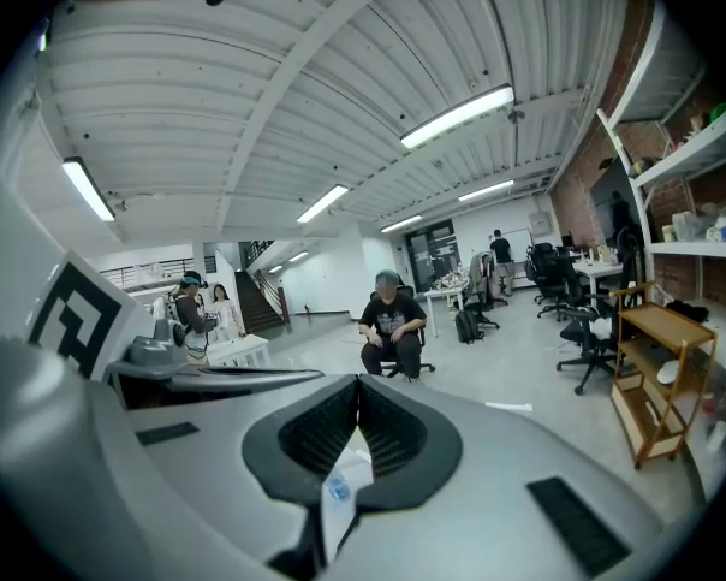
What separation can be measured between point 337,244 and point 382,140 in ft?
10.968

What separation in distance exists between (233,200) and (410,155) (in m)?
2.758

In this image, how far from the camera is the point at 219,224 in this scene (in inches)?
101.28

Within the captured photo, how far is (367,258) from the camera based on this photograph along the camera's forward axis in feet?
15.134

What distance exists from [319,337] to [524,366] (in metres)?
3.981

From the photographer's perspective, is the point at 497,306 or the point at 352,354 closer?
the point at 352,354

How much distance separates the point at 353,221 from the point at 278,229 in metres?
1.922

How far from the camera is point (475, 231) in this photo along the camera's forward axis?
4205mm

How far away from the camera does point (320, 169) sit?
221.7 cm

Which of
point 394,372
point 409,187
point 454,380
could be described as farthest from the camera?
point 409,187

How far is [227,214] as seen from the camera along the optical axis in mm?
2639

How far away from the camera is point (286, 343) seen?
152.95 inches

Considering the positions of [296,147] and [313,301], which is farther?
[313,301]

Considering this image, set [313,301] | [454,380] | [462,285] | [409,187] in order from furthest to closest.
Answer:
[313,301], [409,187], [462,285], [454,380]

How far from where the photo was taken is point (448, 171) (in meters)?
2.759

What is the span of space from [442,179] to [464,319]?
2689 millimetres

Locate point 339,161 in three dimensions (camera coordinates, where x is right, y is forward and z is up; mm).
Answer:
(-318, 2144, 1750)

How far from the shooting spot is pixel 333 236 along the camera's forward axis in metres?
4.866

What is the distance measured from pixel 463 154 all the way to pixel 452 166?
1.194 ft

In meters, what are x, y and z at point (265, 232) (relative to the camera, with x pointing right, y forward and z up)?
(-2.184, 3.647, 1.283)

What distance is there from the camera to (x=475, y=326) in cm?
228.2

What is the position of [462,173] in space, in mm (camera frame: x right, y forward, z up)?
(1916, 2875, 2243)

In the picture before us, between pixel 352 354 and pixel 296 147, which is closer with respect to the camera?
pixel 296 147
